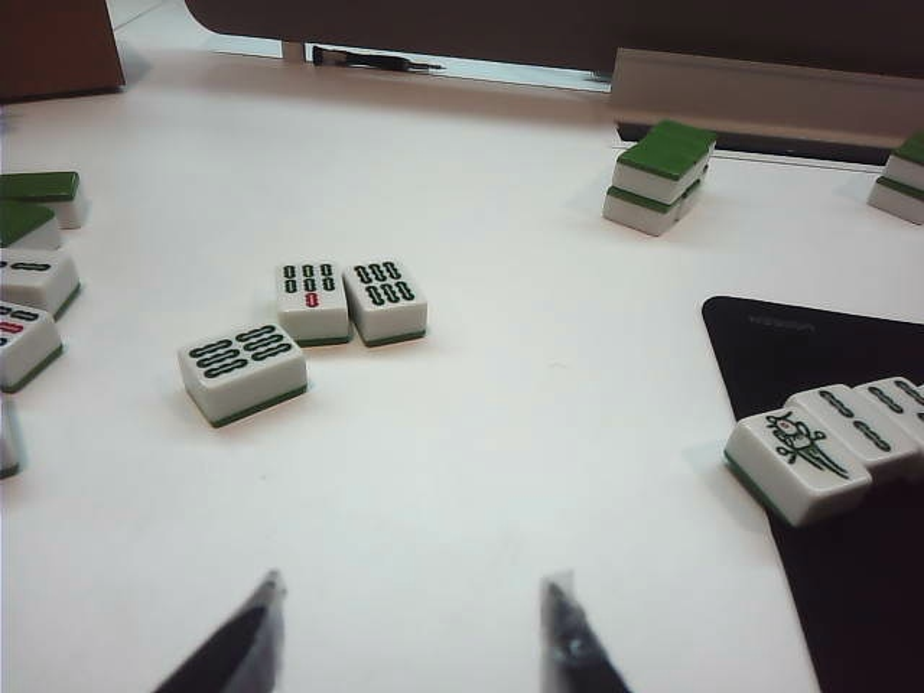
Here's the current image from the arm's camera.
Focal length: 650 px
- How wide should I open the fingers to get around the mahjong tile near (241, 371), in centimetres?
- roughly 4.7 cm
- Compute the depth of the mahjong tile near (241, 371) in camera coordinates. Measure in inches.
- 10.5 in or so.
